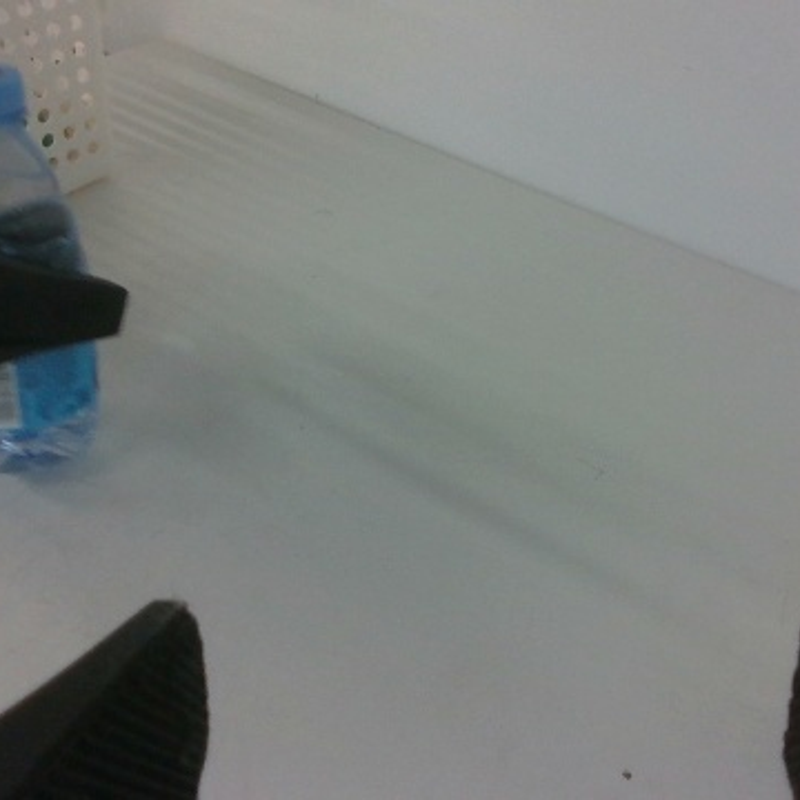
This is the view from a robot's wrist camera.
Query: What forward distance along the gripper's axis separates the fingertips from the bottle?
Options: 0.28 m | 0.58 m | 0.40 m | 0.19 m
Result: 0.28 m
Query: is the bottle left of the jaws
Options: No | Yes
Result: Yes
